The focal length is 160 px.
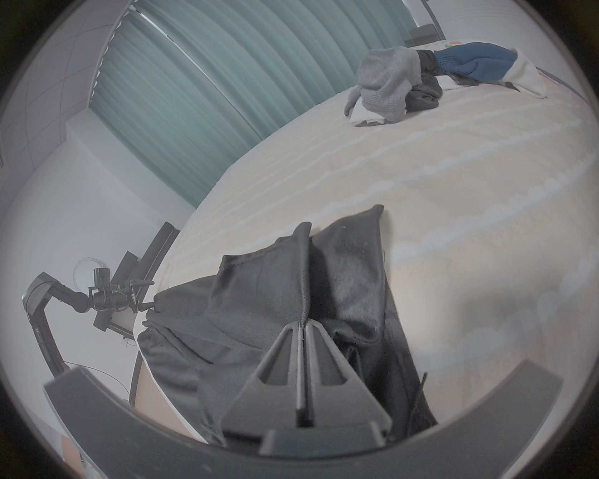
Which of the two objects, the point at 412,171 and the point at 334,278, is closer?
the point at 334,278

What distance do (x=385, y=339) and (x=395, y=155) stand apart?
20.3cm

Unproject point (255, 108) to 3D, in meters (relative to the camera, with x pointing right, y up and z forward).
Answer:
(-0.385, 1.162, 1.167)

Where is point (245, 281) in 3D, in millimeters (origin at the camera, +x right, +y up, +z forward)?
(-59, -45, 168)

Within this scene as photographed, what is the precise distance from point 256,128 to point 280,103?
334 mm

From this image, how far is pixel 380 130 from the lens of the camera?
22.6 cm

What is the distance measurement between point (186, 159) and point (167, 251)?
3.947 ft

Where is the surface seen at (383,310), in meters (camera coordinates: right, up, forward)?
(0.051, -0.043, 0.087)

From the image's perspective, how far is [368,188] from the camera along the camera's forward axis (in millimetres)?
168

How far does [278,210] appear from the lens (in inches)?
10.08

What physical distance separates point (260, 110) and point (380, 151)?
1.49m

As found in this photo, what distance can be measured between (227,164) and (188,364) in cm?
195.0

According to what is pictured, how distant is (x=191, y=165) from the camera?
1.69 m

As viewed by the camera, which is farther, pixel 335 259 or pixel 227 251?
pixel 227 251

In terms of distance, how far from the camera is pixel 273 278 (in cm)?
14.2

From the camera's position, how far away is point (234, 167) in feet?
3.60

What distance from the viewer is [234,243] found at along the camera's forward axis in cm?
28.2

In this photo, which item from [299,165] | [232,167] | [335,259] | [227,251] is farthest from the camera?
[232,167]

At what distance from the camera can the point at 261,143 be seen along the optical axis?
107.0 cm

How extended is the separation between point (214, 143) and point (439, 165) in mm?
1959

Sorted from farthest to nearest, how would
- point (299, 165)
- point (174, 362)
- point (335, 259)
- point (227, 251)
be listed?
1. point (299, 165)
2. point (227, 251)
3. point (174, 362)
4. point (335, 259)

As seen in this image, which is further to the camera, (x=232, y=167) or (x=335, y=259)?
(x=232, y=167)

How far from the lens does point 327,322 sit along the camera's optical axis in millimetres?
97
